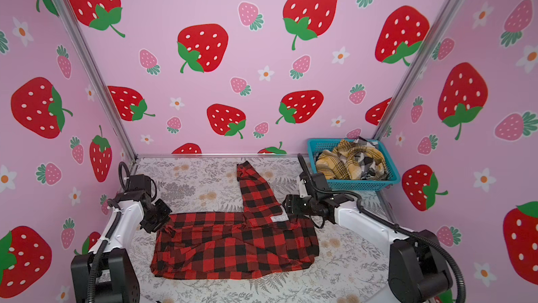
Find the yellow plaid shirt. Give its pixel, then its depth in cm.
(348, 161), 107.7 cm
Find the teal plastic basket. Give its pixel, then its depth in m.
(356, 164), 1.069 m
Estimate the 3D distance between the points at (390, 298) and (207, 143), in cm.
93.9
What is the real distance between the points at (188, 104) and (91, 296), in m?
0.849
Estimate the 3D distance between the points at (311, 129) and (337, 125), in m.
0.119
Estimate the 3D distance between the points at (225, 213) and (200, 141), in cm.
40.1
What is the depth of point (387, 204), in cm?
111.6
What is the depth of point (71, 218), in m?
0.816
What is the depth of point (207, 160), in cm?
122.3
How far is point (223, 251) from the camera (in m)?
0.895
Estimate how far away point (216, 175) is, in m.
1.158
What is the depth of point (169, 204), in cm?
106.1
